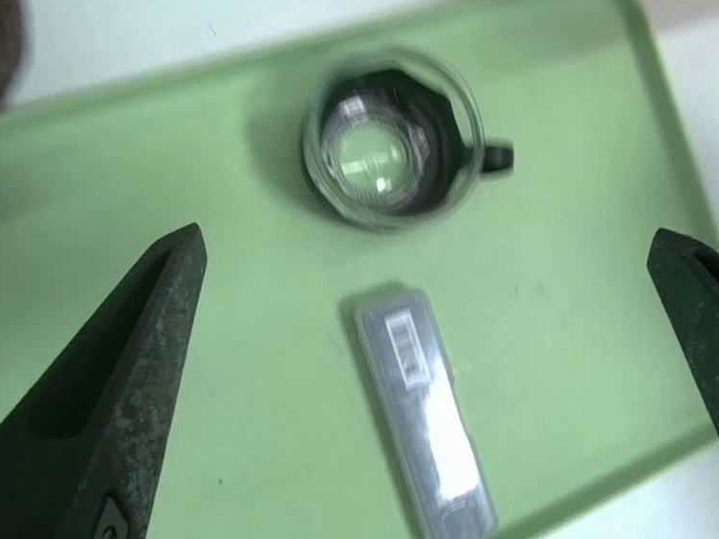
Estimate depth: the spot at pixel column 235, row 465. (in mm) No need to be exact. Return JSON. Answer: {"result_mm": 286}
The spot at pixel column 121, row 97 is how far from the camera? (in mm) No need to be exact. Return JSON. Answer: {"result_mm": 288}
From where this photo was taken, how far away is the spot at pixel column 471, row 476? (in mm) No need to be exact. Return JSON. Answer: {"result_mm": 295}
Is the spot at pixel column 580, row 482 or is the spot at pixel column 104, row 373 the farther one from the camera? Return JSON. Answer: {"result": "spot at pixel column 580, row 482"}
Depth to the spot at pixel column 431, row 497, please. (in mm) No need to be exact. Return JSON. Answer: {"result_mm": 291}
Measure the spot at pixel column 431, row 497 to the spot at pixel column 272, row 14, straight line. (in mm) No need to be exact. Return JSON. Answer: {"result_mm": 248}
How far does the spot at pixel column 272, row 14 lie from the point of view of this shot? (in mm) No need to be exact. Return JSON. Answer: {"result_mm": 307}
